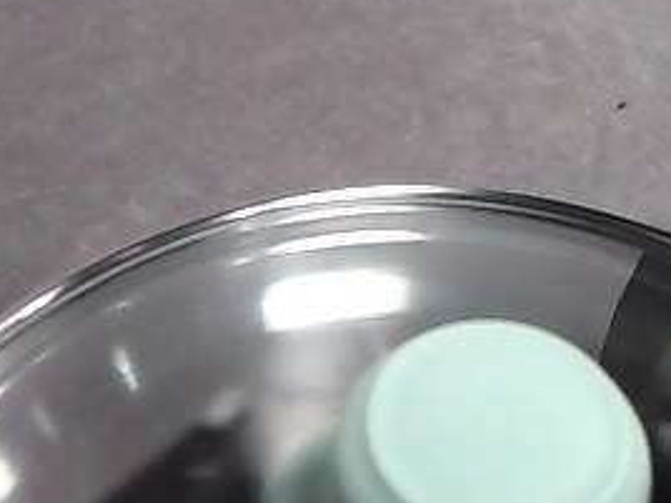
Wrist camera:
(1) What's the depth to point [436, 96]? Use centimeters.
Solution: 45.1 centimeters, roughly.
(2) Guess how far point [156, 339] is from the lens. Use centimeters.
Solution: 18.3 centimeters from the camera.
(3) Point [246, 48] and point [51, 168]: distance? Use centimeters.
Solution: Straight line: 10.0 centimeters.
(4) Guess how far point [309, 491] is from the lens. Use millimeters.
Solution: Around 117 millimeters.
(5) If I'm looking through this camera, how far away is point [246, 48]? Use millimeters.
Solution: Its depth is about 470 millimeters.
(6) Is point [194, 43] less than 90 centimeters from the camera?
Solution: yes
